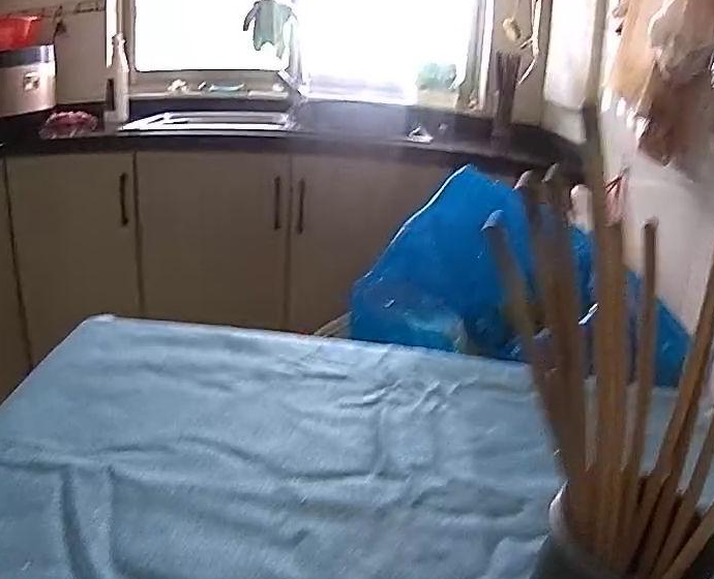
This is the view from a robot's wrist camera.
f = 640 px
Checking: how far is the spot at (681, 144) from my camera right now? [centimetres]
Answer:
99.6 centimetres
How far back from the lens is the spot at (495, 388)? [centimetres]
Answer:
53.1 centimetres
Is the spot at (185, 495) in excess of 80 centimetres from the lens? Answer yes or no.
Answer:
no
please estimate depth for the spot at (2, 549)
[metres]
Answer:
0.288 metres
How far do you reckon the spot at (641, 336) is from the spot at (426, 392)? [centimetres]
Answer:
25.9 centimetres
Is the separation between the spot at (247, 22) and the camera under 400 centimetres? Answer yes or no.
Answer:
yes
